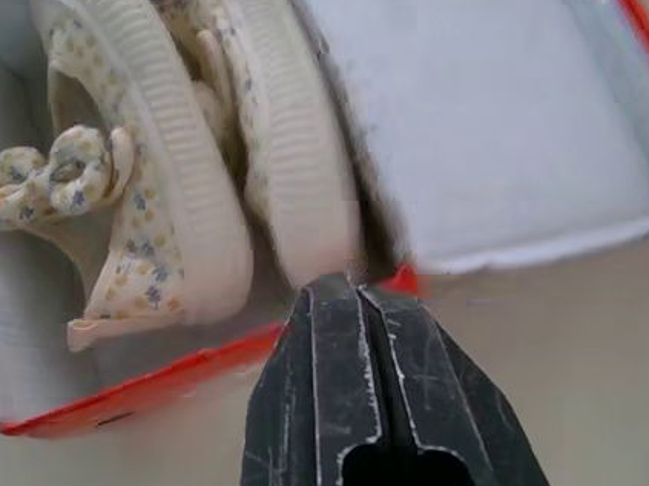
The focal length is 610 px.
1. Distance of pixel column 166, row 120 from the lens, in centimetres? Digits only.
17.7
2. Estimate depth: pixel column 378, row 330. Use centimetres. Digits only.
7.4
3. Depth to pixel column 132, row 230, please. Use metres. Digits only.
0.179
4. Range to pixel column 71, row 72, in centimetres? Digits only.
19.5
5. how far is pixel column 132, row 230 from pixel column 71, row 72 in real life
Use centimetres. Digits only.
5.9
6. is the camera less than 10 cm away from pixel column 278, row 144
No.
